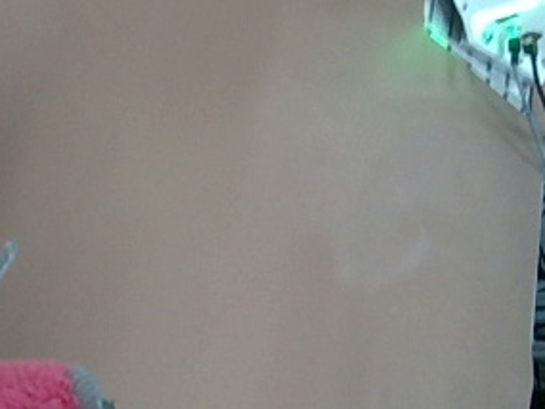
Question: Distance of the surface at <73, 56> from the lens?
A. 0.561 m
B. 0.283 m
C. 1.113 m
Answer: A

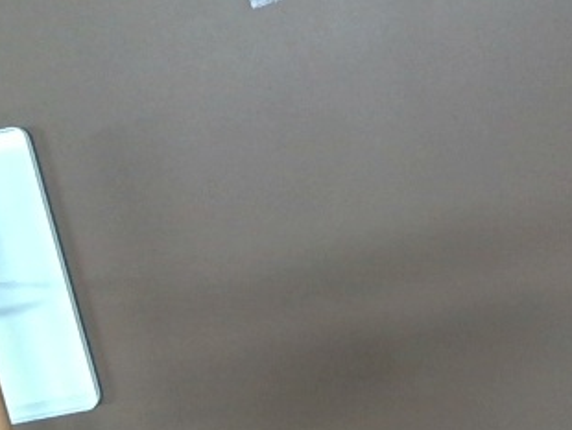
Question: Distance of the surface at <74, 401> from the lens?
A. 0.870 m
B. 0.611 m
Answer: B

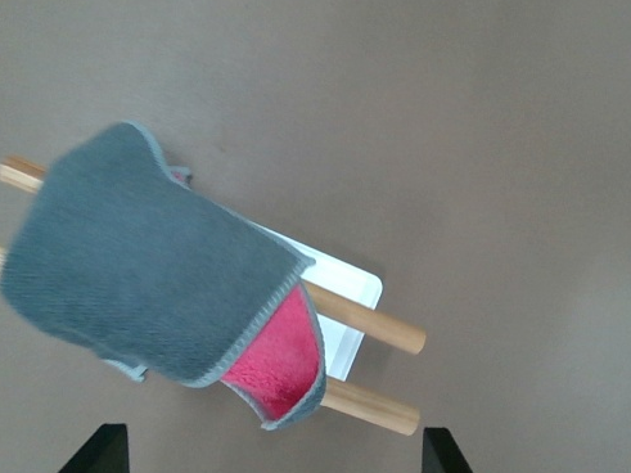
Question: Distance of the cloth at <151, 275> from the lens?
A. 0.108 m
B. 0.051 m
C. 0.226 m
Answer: C

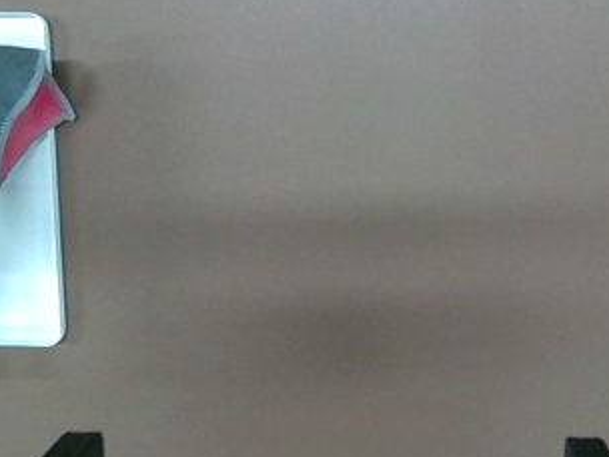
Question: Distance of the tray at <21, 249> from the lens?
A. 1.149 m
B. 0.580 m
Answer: B

